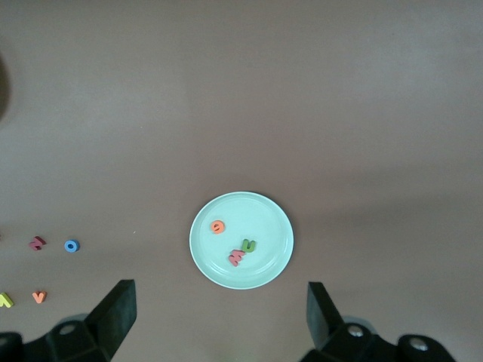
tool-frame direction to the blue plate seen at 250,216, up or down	down
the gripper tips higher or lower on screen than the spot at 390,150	lower
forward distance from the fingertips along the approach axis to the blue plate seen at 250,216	39.9 centimeters
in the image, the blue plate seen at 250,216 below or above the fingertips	above
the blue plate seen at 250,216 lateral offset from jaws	right by 2.9 centimeters
